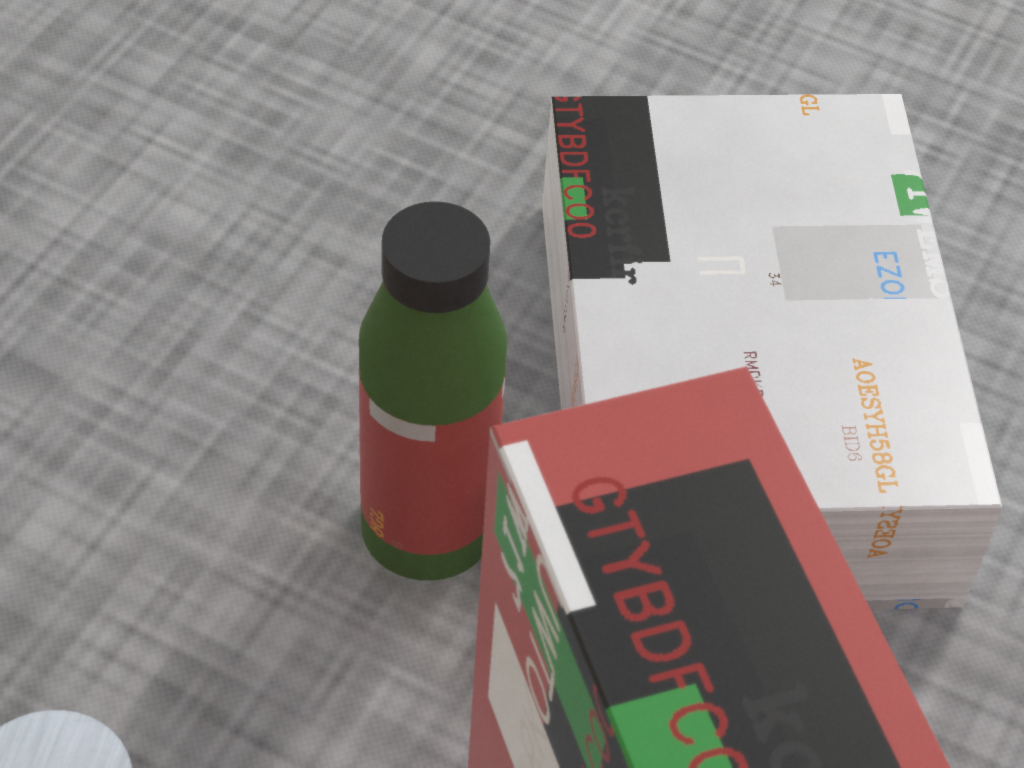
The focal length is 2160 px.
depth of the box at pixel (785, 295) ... 69.4 cm.
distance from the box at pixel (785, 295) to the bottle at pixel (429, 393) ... 14.2 cm.
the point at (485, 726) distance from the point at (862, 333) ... 21.3 cm.
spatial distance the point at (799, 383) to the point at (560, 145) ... 12.4 cm.
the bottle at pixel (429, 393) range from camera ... 61.2 cm.
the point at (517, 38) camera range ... 84.7 cm.
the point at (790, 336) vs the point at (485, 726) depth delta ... 14.2 cm.
